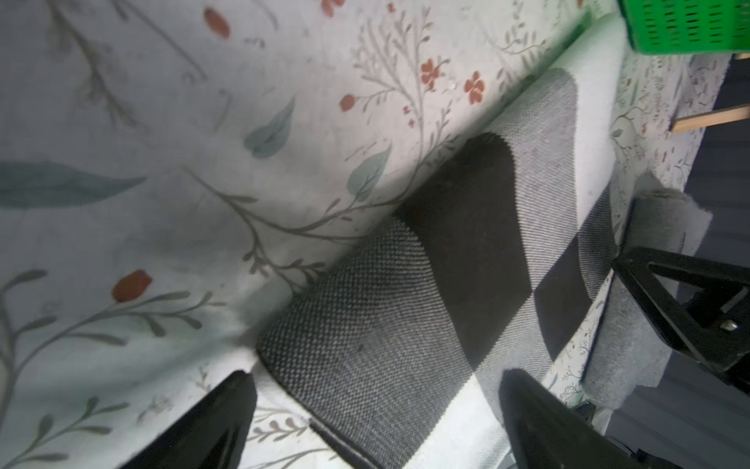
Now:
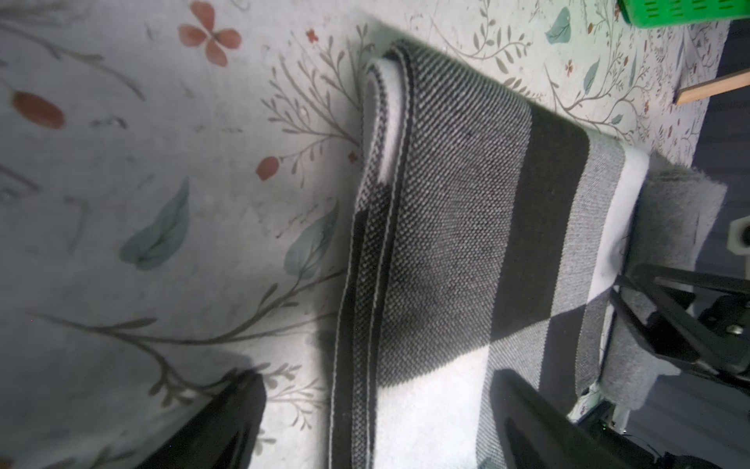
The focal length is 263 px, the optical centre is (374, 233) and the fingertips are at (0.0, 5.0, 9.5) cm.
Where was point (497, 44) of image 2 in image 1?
[523, 43]
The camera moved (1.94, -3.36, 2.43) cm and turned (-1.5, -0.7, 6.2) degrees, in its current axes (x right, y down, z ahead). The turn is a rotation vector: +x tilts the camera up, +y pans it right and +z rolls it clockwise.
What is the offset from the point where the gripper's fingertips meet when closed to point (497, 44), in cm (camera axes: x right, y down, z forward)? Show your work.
Match in image 1: (523, 43)
Lens distortion: small, but non-square pixels can throw off triangulation
Depth by eye: about 13.8 cm
Right of the camera: about 6.4 cm
Down from the camera: about -9.3 cm
From the fingertips = (right, down, depth) - fingertips = (6.4, -9.3, 13.8) - (0.0, 5.0, 9.5) = (6.4, -14.3, 4.3) cm
Between the fingers? no
